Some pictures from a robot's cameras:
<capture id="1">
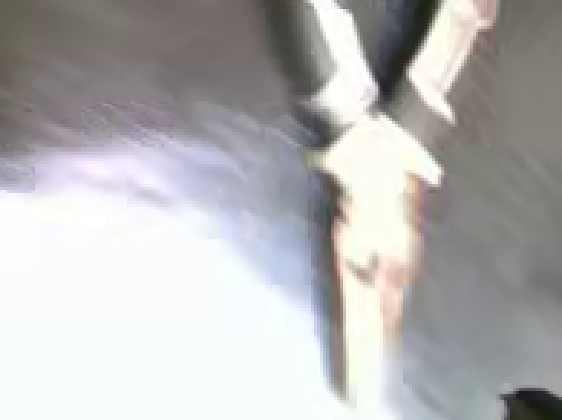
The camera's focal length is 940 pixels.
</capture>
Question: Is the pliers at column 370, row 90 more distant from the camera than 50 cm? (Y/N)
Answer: N

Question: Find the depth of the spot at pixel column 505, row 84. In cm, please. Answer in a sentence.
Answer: The spot at pixel column 505, row 84 lies at roughly 29.2 cm from the camera.

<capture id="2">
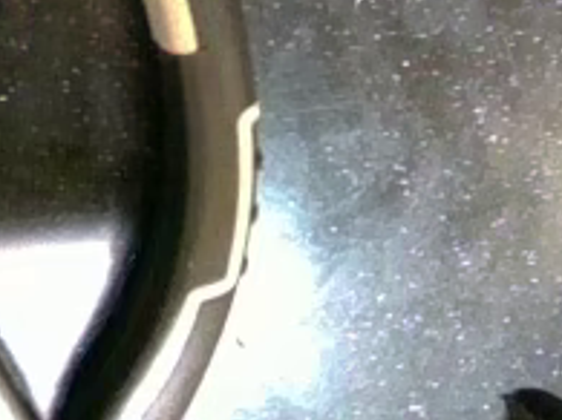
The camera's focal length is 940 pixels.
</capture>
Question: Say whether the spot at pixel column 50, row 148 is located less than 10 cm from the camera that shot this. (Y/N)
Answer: N

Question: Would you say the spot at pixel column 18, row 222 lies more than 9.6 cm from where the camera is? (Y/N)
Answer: Y

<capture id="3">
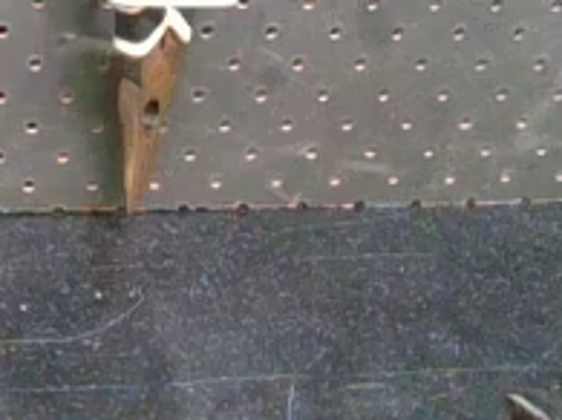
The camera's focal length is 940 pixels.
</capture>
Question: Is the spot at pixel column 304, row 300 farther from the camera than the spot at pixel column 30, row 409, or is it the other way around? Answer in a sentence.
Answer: Out of the spot at pixel column 304, row 300 and the spot at pixel column 30, row 409, the one further from the camera is the spot at pixel column 304, row 300.

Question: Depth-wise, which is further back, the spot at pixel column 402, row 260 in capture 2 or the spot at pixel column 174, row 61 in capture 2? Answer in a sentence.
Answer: Of the spot at pixel column 402, row 260 in capture 2 and the spot at pixel column 174, row 61 in capture 2, the camera is farther from the spot at pixel column 402, row 260 in capture 2.

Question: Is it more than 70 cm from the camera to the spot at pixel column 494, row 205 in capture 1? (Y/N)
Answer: N

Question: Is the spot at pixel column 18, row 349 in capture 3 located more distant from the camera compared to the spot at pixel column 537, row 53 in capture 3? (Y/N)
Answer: N

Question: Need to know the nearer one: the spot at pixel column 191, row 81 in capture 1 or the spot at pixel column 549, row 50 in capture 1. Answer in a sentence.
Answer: Comparing the spot at pixel column 191, row 81 in capture 1 with the spot at pixel column 549, row 50 in capture 1, the nearer to the camera is the spot at pixel column 191, row 81 in capture 1.

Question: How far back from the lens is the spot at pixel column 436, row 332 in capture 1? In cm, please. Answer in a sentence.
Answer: The distance between the lens and the spot at pixel column 436, row 332 in capture 1 is 29.4 cm.

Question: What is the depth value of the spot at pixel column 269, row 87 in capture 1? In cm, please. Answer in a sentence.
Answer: From the lens, the spot at pixel column 269, row 87 in capture 1 is about 26.3 cm away.

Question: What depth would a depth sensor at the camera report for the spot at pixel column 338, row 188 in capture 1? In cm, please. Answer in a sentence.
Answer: From where the picture was taken, the spot at pixel column 338, row 188 in capture 1 is about 27.5 cm away.

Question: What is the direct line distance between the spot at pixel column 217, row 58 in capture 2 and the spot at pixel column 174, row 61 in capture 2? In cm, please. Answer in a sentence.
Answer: A string stretched from the spot at pixel column 217, row 58 in capture 2 to the spot at pixel column 174, row 61 in capture 2 would measure 0.6 cm.

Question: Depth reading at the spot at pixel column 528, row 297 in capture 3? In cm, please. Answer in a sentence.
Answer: The camera depth at the spot at pixel column 528, row 297 in capture 3 is 39.4 cm.

